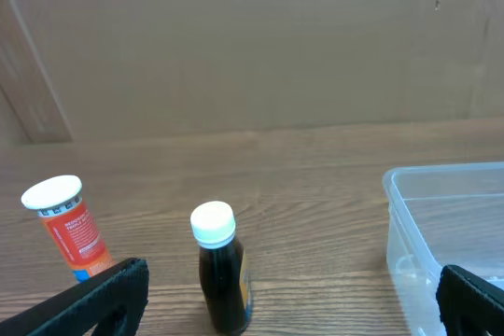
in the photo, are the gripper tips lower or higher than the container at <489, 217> Lower.
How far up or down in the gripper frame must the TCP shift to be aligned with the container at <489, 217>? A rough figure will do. Down: 10 cm.
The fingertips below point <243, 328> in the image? No.
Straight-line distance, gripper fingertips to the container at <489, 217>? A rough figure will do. About 28 cm.
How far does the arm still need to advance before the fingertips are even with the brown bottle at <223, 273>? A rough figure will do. About 9 cm.
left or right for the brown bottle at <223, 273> Left.
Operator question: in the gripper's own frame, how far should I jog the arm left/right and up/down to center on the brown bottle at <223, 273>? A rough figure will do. Left: 5 cm and down: 9 cm.
